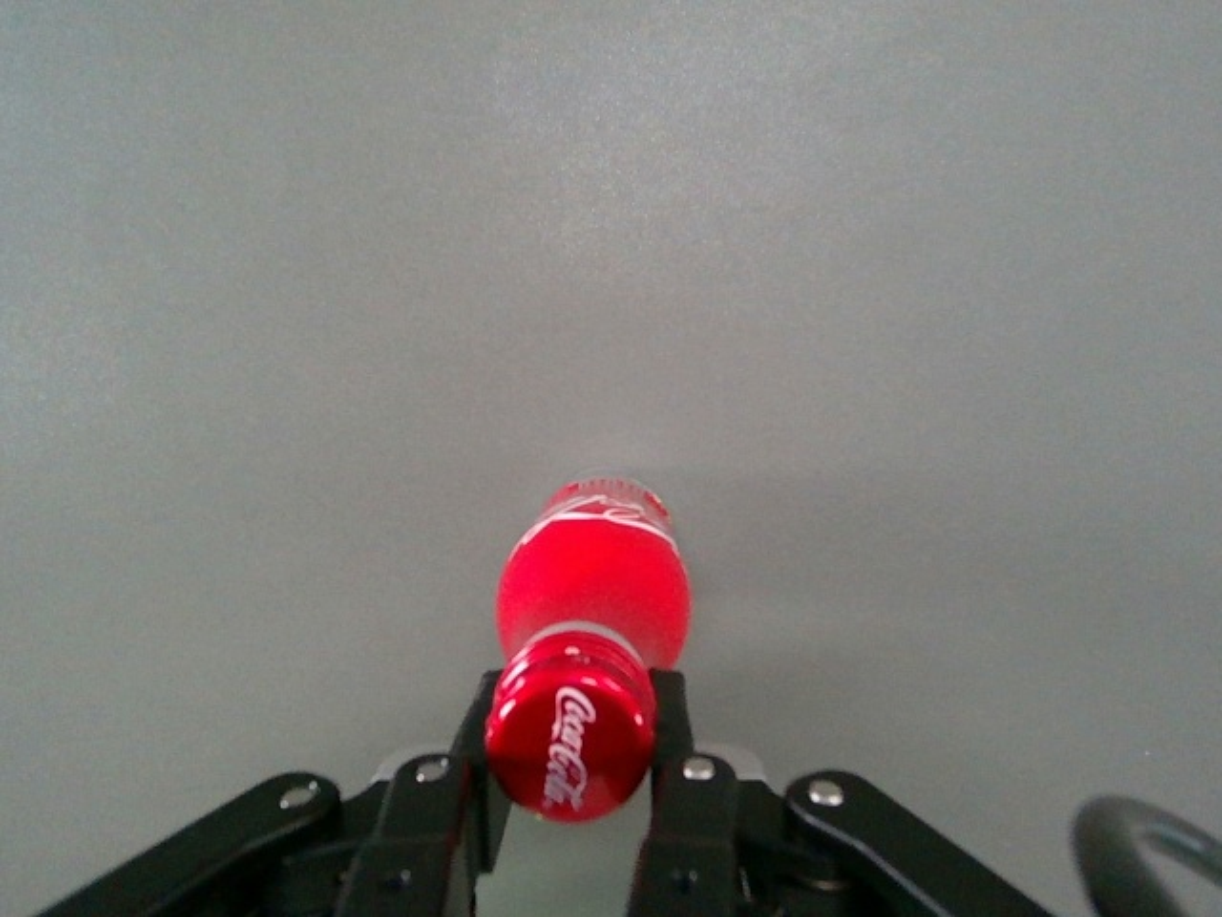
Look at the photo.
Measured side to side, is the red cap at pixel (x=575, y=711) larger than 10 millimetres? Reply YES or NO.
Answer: YES
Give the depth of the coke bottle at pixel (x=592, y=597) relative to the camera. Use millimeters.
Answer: Estimated at 160 millimetres.
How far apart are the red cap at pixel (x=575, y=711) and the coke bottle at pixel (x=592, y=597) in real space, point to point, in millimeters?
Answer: That's roughly 43 millimetres.
